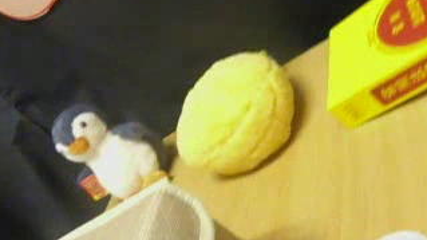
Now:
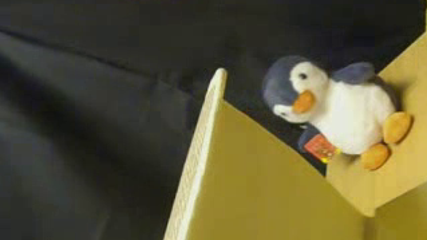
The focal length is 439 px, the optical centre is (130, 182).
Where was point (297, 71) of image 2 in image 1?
[80, 119]
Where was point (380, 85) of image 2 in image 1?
[153, 144]
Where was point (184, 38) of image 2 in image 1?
[29, 64]
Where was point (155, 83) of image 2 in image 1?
out of view
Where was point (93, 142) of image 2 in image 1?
out of view
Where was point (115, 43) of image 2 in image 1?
out of view
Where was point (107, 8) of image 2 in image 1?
out of view
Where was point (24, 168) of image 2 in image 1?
out of view
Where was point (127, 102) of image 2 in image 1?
out of view
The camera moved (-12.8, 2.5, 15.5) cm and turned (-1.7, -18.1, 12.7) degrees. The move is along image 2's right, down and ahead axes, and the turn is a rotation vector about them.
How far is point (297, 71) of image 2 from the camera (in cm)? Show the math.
In image 1: (80, 119)
Lens distortion: too large to triangulate
Depth by eye ≈ 59.9 cm
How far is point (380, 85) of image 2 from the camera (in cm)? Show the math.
In image 1: (153, 144)
Lens distortion: too large to triangulate
Depth by eye ≈ 59.8 cm
